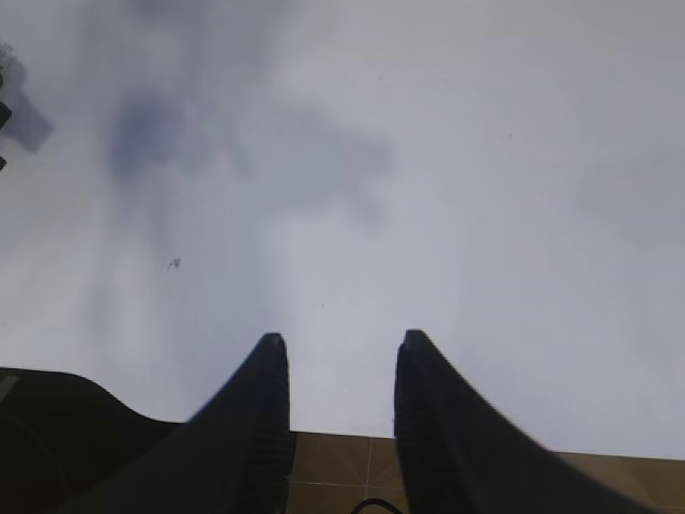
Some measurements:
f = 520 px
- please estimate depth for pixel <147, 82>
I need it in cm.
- Depth: 32.4 centimetres.
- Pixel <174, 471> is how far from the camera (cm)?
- Looks like 6.8 centimetres.
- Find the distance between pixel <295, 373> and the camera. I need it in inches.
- 13.0 inches.
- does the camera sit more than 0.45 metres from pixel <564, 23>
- no
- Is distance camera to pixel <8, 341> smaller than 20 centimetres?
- no
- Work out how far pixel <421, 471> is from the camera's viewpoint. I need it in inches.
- Looks like 3.7 inches.
